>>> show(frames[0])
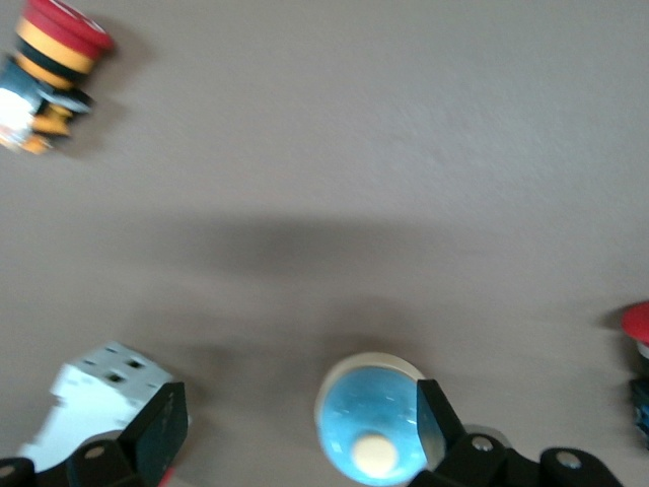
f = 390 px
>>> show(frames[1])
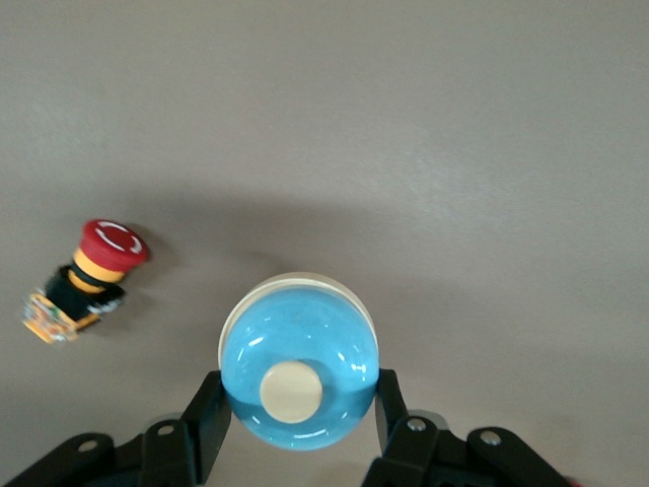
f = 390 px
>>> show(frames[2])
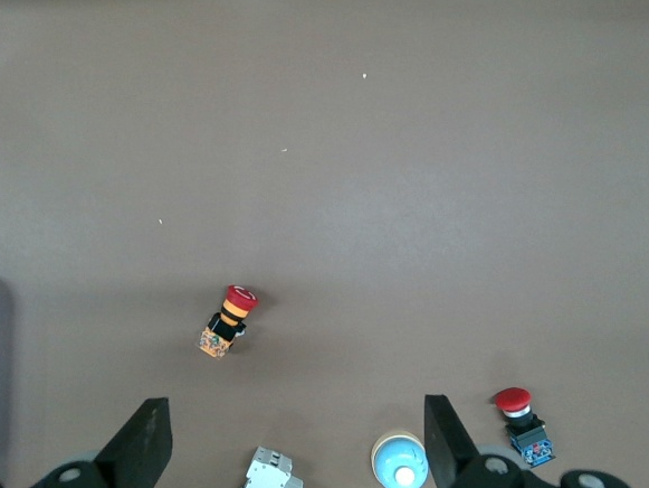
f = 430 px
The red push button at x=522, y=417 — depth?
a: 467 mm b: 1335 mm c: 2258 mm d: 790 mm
a
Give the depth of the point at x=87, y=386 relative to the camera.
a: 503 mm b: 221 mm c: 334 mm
a
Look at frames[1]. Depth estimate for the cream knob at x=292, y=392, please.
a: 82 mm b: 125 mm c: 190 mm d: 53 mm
b
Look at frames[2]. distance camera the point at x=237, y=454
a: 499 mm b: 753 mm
a
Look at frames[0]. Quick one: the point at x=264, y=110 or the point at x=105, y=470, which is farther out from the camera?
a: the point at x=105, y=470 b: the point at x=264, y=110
b
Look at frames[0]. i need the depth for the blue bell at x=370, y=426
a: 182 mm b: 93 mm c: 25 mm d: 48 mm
a
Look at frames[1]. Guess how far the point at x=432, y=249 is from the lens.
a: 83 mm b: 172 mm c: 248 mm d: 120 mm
c
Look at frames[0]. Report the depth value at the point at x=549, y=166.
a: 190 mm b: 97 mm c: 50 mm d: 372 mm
a
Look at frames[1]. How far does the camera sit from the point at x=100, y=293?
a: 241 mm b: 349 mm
a
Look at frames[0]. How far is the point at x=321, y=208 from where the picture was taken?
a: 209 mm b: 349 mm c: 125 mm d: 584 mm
a
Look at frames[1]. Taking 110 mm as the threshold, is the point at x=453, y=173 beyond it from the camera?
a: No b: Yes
b
